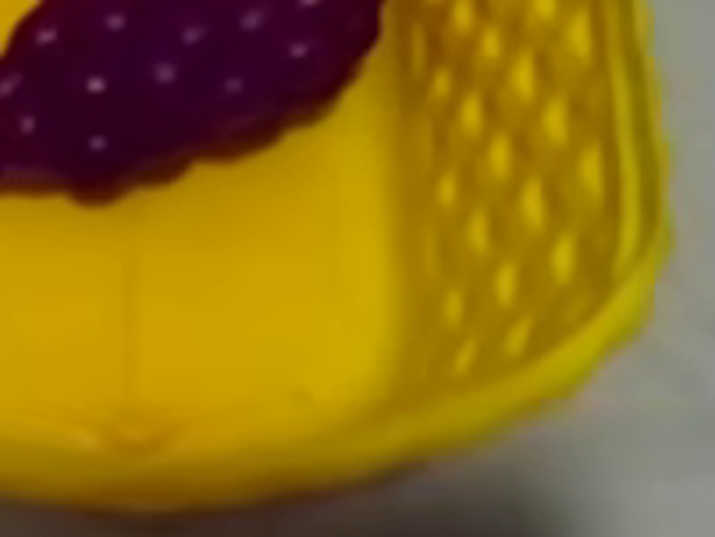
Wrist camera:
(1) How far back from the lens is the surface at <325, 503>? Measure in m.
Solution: 0.316
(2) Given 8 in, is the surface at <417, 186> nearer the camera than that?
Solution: no
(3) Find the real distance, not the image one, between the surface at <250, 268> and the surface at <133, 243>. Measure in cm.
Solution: 2.9
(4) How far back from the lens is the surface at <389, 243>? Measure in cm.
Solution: 33.4
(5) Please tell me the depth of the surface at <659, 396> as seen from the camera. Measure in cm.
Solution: 33.8
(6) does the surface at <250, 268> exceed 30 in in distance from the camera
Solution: no
